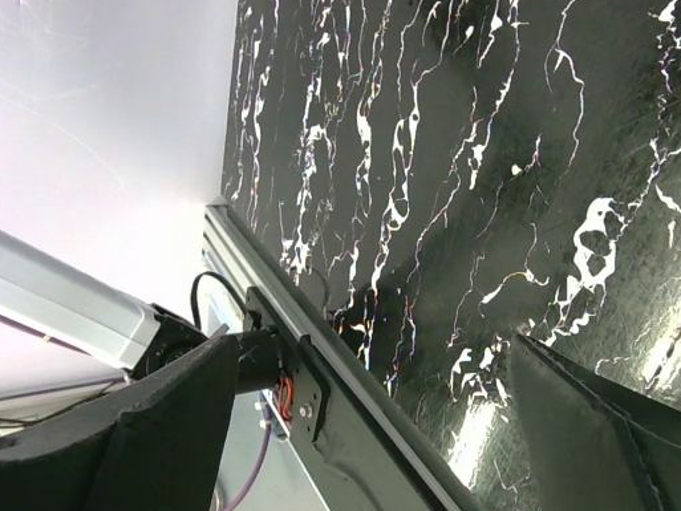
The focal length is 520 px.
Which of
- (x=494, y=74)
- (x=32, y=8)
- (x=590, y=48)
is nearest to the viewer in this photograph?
(x=590, y=48)

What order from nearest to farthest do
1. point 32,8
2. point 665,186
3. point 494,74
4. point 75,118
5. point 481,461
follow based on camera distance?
point 665,186 < point 494,74 < point 481,461 < point 32,8 < point 75,118

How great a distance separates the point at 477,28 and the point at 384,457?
31.1 centimetres

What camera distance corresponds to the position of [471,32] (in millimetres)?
302

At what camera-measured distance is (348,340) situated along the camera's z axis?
0.444m

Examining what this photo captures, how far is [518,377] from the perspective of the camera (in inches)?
5.35

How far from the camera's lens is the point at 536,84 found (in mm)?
263

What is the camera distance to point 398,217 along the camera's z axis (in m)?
0.372

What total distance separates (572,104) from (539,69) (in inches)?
1.13

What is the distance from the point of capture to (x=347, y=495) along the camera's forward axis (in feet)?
1.482

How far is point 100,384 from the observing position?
0.822 m

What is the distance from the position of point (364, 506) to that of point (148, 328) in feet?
0.802

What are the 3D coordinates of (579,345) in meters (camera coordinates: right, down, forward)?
(0.118, 0.045, 0.247)

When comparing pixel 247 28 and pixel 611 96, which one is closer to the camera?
pixel 611 96

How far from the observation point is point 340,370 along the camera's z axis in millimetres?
470

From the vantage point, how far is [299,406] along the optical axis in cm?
51.1

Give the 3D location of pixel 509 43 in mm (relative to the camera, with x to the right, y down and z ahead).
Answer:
(91, -115, 278)

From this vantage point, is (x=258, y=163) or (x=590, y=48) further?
(x=258, y=163)

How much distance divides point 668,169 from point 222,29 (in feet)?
1.940

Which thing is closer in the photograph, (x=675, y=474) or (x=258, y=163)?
(x=675, y=474)

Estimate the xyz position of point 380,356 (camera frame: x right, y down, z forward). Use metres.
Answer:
(0.031, 0.079, 0.402)

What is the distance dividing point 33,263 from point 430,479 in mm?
347

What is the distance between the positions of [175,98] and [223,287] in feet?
0.825
